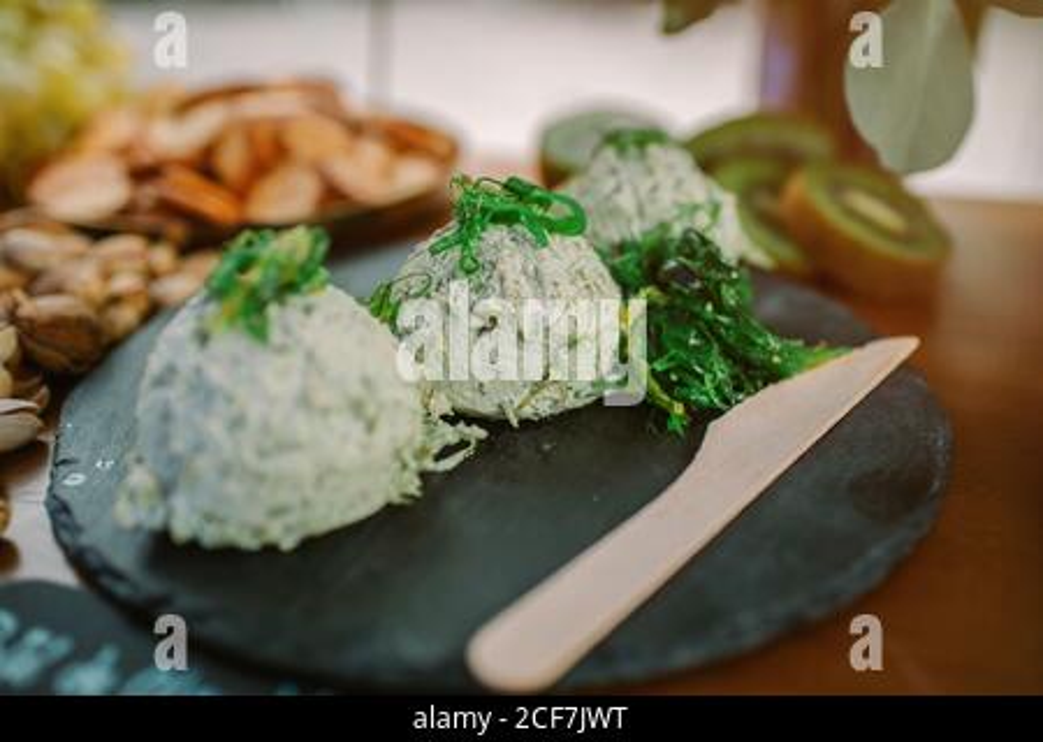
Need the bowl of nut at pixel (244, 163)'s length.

0.178m

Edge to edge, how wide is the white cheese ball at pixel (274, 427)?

0.082m

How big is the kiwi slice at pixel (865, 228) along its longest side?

0.071m

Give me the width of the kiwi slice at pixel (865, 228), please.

0.047m

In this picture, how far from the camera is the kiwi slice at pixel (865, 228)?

0.729m

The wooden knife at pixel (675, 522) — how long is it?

0.154m

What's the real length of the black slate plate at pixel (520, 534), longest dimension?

0.243m

